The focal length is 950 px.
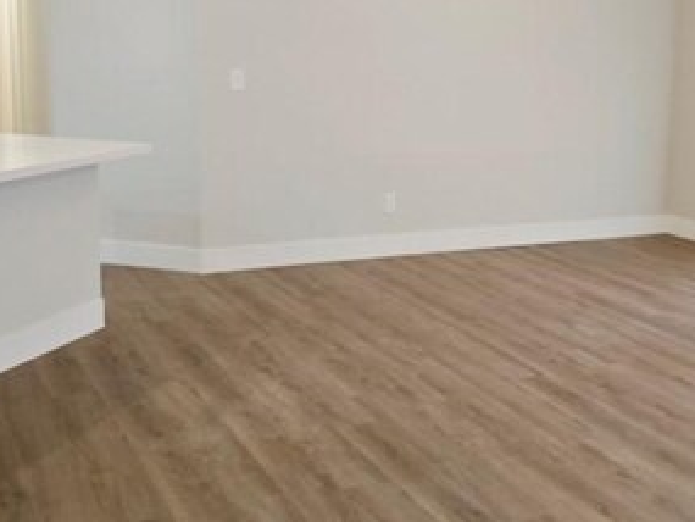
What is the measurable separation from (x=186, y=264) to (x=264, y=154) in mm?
842

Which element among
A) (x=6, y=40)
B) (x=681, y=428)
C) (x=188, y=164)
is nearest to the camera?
(x=681, y=428)

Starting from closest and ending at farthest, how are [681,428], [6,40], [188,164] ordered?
[681,428] < [188,164] < [6,40]

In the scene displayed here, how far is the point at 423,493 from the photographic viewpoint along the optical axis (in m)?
3.30

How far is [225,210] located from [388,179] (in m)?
1.13

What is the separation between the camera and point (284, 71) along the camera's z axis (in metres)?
6.10

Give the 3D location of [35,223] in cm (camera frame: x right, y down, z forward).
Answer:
(-140, -19, 458)

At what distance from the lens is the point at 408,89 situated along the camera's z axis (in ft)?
21.0

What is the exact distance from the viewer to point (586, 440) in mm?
3664

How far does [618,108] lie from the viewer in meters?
7.08

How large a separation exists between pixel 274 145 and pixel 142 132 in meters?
0.82

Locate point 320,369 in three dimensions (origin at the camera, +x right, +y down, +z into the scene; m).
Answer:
(-0.11, 0.49, 4.49)

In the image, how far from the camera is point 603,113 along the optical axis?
7036 millimetres

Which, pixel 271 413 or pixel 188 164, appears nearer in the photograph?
pixel 271 413

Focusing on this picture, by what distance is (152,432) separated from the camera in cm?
384

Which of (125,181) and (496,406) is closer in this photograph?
(496,406)

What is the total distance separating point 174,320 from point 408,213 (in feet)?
6.66

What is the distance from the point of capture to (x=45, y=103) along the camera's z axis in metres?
6.84

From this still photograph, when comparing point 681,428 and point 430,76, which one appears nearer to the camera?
point 681,428

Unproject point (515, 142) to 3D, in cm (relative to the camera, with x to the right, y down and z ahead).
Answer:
(123, -87, 682)

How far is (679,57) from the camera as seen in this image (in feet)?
23.4

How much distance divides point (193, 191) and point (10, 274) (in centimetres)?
175

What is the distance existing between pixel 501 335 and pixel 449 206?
6.49 ft
